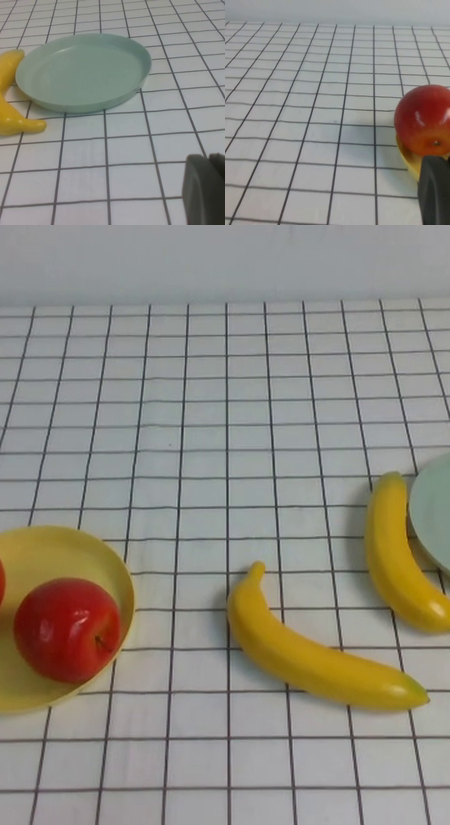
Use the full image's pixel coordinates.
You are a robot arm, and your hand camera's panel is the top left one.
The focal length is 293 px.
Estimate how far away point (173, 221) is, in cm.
24.4
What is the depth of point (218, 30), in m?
0.514
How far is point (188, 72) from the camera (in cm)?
41.8
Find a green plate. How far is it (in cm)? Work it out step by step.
Position in the image: (83, 68)
Edge pixels: (16, 73), (148, 73)
Size in pixels = 148 - 16 = 132 px
Physical size ≈ 18.3 cm
Depth = focal length · physical size / size in pixels = 293 · 18.3 / 132 = 40.6 cm
